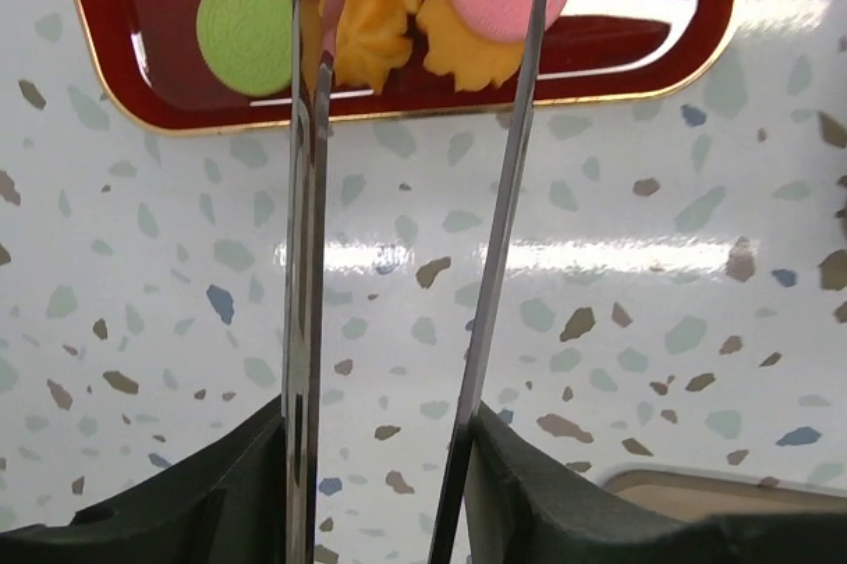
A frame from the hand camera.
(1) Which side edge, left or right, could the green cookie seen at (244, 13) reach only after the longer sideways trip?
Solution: right
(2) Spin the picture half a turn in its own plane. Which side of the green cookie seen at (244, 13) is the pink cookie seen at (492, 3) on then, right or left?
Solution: left
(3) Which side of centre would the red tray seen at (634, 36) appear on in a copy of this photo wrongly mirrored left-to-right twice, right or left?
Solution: right
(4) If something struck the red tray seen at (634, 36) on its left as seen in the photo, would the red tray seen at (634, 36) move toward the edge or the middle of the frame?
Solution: the edge
